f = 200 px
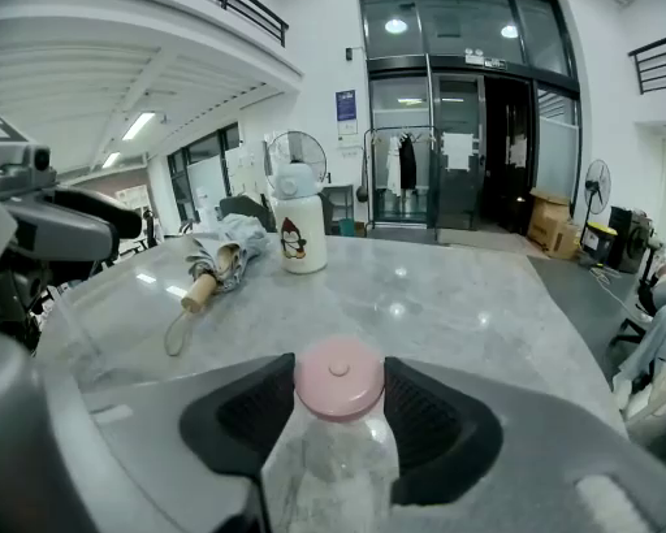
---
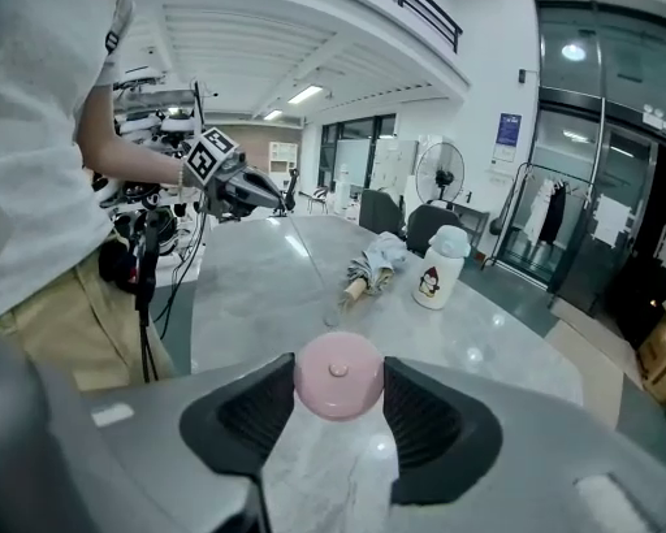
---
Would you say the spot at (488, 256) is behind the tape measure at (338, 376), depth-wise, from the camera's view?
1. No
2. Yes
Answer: 2
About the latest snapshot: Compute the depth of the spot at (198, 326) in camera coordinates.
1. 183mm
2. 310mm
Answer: 2
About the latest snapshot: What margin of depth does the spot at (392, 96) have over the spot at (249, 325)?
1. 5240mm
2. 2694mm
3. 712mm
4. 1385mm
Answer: 2
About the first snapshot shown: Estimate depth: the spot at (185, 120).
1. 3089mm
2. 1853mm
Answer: 1
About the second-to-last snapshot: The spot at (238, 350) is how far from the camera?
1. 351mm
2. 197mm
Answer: 2
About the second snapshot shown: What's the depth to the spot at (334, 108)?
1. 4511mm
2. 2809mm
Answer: 1
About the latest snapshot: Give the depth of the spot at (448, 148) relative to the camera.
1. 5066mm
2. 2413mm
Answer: 2
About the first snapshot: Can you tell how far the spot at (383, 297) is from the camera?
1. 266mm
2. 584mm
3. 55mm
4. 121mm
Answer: 1
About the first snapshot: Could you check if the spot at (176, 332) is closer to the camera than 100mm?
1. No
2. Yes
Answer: 1
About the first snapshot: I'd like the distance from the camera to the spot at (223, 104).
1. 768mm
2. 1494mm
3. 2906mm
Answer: 3
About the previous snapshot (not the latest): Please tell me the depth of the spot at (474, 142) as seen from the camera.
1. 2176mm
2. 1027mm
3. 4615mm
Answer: 1
